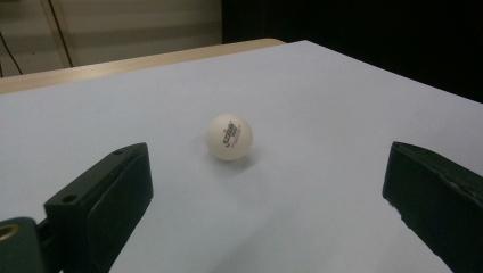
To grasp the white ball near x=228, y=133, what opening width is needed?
3.7 centimetres.
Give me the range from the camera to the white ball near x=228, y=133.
19.3 centimetres.
